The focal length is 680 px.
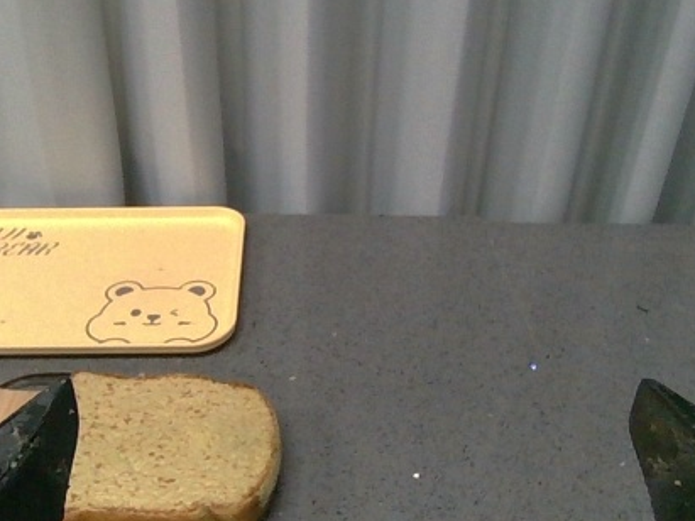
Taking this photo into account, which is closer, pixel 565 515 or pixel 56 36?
pixel 565 515

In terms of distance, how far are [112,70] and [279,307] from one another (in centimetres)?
30.8

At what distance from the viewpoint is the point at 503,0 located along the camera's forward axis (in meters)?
0.665

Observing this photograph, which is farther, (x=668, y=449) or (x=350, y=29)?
(x=350, y=29)

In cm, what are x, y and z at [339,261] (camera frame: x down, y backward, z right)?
(0.0, -65.3, -0.9)

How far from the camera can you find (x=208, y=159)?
70.6 centimetres

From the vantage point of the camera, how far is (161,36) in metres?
0.624

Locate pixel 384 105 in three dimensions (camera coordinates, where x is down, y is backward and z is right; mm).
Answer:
(-161, -705, 37)

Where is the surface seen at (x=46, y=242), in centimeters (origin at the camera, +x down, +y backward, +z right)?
(-1.8, -65.2, -30.3)

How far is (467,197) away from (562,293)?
0.617ft

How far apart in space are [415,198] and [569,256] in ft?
0.552

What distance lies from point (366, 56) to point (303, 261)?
8.67 inches

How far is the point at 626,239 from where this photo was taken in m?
0.720

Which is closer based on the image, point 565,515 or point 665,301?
point 565,515

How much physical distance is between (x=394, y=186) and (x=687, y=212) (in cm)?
32.2

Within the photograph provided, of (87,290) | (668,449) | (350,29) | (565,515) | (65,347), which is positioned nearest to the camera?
(668,449)

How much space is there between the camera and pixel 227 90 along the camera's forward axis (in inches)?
27.23

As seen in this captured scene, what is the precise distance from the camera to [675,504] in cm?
9.4

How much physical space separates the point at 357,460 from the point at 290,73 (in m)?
0.391

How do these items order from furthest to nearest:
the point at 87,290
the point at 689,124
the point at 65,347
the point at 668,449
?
the point at 689,124 → the point at 87,290 → the point at 65,347 → the point at 668,449

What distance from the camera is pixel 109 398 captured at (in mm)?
432

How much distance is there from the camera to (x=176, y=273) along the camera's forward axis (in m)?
0.613

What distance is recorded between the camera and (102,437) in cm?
40.5
